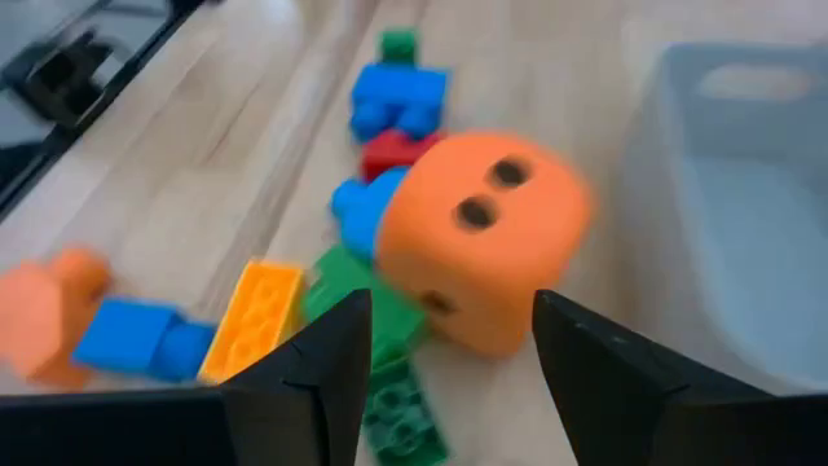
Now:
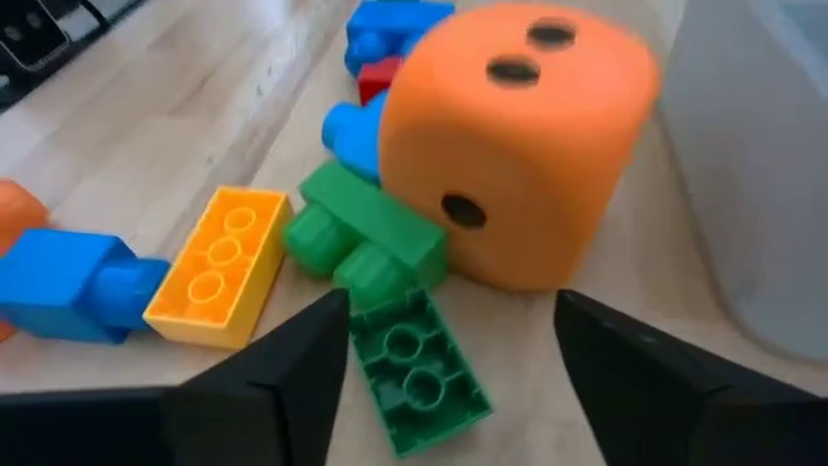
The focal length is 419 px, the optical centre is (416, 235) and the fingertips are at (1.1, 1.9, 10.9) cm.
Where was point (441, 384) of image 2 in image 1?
[415, 434]
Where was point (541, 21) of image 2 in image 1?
[504, 155]
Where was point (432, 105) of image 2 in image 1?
[414, 243]
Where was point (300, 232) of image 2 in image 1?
[313, 307]
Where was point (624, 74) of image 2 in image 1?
[560, 213]
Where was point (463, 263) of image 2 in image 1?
[439, 330]
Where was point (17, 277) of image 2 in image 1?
[104, 341]
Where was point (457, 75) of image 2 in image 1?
[433, 219]
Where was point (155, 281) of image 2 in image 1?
[206, 344]
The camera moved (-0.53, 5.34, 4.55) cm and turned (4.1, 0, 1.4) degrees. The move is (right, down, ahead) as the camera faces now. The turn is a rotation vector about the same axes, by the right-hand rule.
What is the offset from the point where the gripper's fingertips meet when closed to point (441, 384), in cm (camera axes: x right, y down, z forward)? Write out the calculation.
Match in image 1: (415, 434)
Lens distortion: small
With the camera's turn undone = (415, 434) rotated by (-4.1, 0, -1.4) degrees = (420, 472)
Disparity in y = 472 - 384 = 88 px
Pixels from centre = 472 - 235 = 237 px
Depth = (focal length × move down - pixels from centre × move ahead) / disparity = (419 × 5.34 - 237 × 4.55) / 88 = (2237.46 - 1078.35) / 88 = 1159.11 / 88 = 13.2 cm
Right of the camera = (x - centre x) × depth / focal length = (441 - 416) × 13.2 / 419 = 0.8 cm
Down from the camera = (y - centre y) × depth / focal length = (384 - 235) × 13.2 / 419 = 4.7 cm
From the fingertips = (right, down, depth) - fingertips = (0.8, 4.7, 13.2) - (1.1, 1.9, 10.9) = (-0.3, 2.8, 2.3) cm
Would the fingertips close on that exact spot? no
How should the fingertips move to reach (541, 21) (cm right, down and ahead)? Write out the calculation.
Match in image 1: (504, 155)
Lens distortion: small
With the camera's turn undone = (504, 155) rotated by (-4.1, 0, -1.4) degrees = (501, 184)
Disparity in y = 184 - 21 = 163 px
Pixels from centre = 184 - 235 = -51 px
Depth = (focal length × move down - pixels from centre × move ahead) / disparity = (419 × 5.34 - (-51) × 4.55) / 163 = (2237.46 - (-232.05)) / 163 = 2469.51 / 163 = 15.2 cm
Right of the camera = (x - centre x) × depth / focal length = (541 - 416) × 15.2 / 419 = 4.5 cm
Down from the camera = (y - centre y) × depth / focal length = (21 - 235) × 15.2 / 419 = -7.8 cm
From the fingertips = (right, down, depth) - fingertips = (4.5, -7.8, 15.2) - (1.1, 1.9, 10.9) = (3.4, -9.7, 4.3) cm
Would the fingertips close on that exact spot? no
